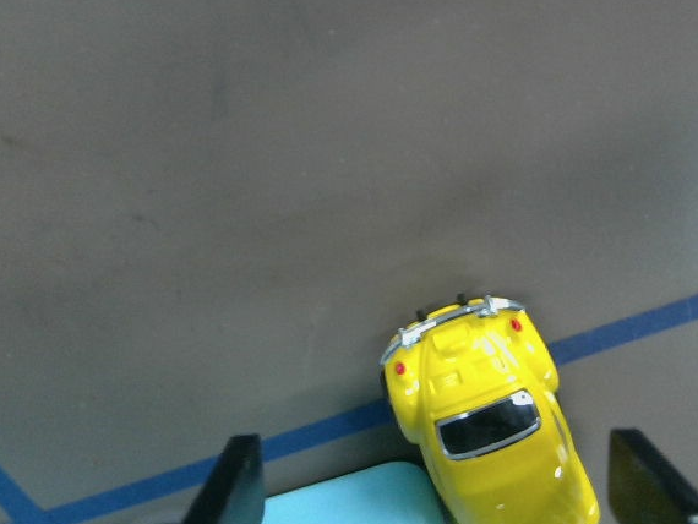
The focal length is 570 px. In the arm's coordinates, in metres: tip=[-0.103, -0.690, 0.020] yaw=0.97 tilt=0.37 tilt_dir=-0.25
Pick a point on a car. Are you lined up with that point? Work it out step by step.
Car: pixel (469, 374)
Spot straight below the gripper: (432, 447)
Offset right in the image ~ 0.009 m
Offset up in the image ~ 0.026 m
Image right, in the arm's axes = (cos(yaw), sin(yaw)) = (cos(0.97), sin(0.97)) = (0.565, 0.825)
Image up, in the arm's axes = (-sin(yaw), cos(yaw)) = (-0.825, 0.565)
Move = offset right * image right + offset up * image up = 0.009 * (0.565, 0.825) + 0.026 * (-0.825, 0.565) = (-0.016, 0.022) m
New position = tip + move = (-0.103, -0.690) + (-0.016, 0.022) = (-0.119, -0.668) m
Length of the move = sqrt((-0.016)**2 + 0.022**2) = 0.027 m
Lined up (within 0.02 m)? 0.027 >= 0.02, so no
